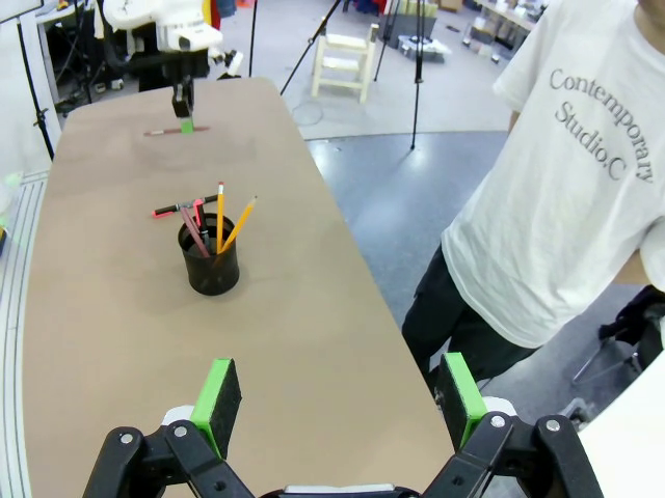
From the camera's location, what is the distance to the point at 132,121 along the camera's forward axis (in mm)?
803

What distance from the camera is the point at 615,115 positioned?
372mm

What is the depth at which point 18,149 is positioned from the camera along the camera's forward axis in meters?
1.478

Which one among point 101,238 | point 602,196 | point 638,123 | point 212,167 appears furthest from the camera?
point 212,167

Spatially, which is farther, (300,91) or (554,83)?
(300,91)

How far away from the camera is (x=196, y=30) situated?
532 millimetres

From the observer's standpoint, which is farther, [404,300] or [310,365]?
[404,300]

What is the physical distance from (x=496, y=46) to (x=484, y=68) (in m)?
1.312

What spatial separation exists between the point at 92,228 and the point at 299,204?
39.6 centimetres

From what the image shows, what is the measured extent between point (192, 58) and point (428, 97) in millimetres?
2933

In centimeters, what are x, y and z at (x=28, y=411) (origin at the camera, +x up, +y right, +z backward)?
(-22.1, -44.1, -38.5)

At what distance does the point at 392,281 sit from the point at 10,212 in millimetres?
1570

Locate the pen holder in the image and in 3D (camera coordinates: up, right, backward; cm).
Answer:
(210, 264), at (-0.6, -16.7, -49.9)

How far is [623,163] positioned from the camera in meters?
0.385

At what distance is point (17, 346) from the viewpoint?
0.554 m

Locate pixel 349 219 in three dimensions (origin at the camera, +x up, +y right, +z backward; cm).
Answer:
(21.3, 9.4, -199.9)

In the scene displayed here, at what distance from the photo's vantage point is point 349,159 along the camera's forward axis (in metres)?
2.316

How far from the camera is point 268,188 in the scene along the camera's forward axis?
2.346ft
